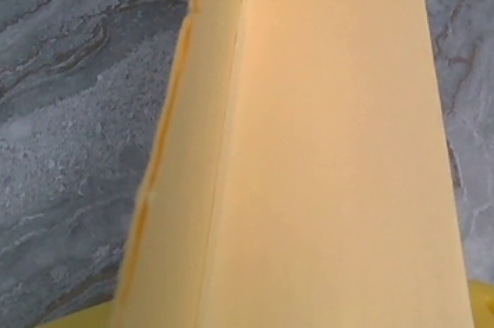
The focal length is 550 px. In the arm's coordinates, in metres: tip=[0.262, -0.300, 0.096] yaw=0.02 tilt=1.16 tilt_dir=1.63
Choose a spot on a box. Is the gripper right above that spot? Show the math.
Box: pixel (313, 161)
Where the gripper would land: (327, 311)
Offset right in the picture ≈ -0.001 m
Offset up in the picture ≈ 0.013 m
Picture right, in the arm's axes = (cos(yaw), sin(yaw)) = (cos(0.02), sin(0.02)) = (1.000, 0.020)
Picture up, in the arm's axes = (-sin(yaw), cos(yaw)) = (-0.020, 1.000)
Move = offset right * picture right + offset up * picture up = -0.001 * (1.000, 0.020) + 0.013 * (-0.020, 1.000) = (-0.001, 0.013) m
Goal = tip + move = (0.262, -0.300) + (-0.001, 0.013) = (0.261, -0.287) m
Distance to move = sqrt((-0.001)^2 + 0.013^2) = 0.013 m
Lined up (within 0.02 m)? 0.013 < 0.02, so yes
